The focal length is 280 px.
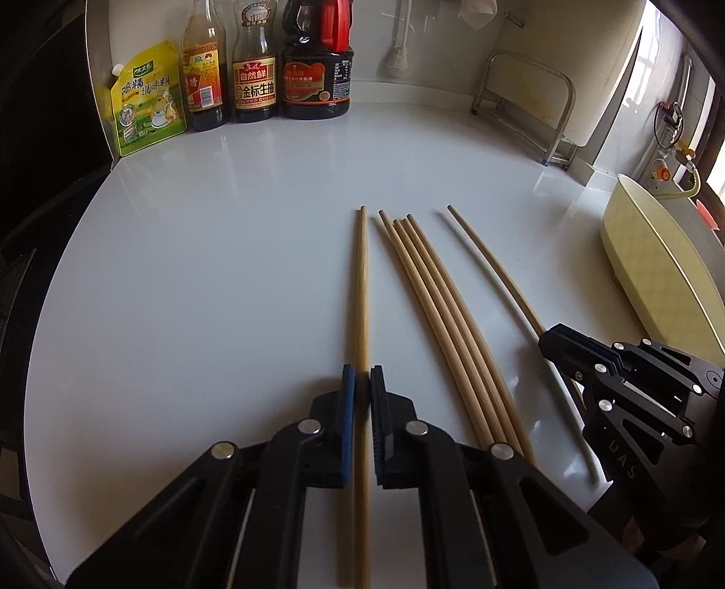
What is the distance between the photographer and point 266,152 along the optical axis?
0.253 meters

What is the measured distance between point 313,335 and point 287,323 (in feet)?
0.051

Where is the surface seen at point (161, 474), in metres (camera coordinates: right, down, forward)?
(-0.098, 0.083, 0.090)

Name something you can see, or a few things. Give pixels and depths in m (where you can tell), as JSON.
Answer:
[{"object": "metal rack", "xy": [572, 97]}, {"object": "white counter", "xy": [205, 281], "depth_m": 0.155}, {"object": "yellow pouch", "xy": [144, 100]}]

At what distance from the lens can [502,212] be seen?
0.751 ft

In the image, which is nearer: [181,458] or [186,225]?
[181,458]

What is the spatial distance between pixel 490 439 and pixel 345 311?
0.333 ft

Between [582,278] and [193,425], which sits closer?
[193,425]

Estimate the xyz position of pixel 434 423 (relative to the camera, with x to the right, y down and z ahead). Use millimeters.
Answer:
(35, 57, 121)

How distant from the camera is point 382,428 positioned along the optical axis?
0.254 feet

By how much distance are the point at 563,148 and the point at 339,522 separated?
0.567 m

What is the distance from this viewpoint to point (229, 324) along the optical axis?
0.462ft

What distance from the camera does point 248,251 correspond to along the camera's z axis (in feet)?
0.564

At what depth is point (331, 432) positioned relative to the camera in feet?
0.254

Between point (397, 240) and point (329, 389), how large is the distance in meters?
0.105

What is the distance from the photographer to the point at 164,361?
0.404 feet

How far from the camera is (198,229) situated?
181 millimetres

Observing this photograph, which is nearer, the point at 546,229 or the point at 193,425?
the point at 193,425
